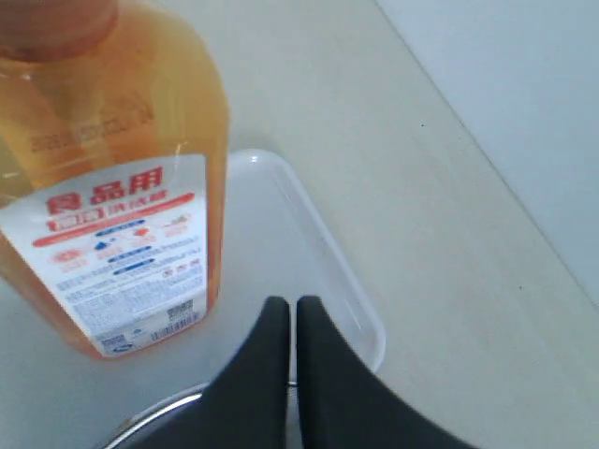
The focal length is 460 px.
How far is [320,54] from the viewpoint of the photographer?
461 millimetres

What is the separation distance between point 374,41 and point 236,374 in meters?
0.465

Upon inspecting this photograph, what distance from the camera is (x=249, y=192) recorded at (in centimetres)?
36.1

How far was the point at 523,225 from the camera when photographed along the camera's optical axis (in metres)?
0.394

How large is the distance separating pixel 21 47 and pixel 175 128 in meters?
0.043

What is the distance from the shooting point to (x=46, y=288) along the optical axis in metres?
0.172

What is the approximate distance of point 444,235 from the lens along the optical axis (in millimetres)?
374

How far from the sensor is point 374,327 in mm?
315

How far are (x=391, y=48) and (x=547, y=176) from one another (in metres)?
0.206

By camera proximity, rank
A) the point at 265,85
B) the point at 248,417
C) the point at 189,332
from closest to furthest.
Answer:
the point at 248,417
the point at 189,332
the point at 265,85

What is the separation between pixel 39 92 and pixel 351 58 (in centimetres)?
38.3

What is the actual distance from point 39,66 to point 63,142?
20 mm

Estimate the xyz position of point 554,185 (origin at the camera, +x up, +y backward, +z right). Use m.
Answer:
(0.016, -0.375, 0.206)

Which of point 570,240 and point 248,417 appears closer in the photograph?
point 248,417

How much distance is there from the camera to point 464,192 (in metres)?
0.402

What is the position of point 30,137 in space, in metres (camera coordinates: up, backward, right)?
(0.018, -0.123, -0.071)

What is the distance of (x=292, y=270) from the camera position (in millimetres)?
334

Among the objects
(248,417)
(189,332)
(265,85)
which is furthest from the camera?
(265,85)

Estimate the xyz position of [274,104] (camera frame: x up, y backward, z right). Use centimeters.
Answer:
(9.1, -41.5, -2.1)

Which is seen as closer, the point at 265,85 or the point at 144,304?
the point at 144,304

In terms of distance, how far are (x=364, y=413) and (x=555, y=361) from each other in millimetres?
332

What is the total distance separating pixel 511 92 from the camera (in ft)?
1.279

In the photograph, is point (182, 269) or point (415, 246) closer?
point (182, 269)
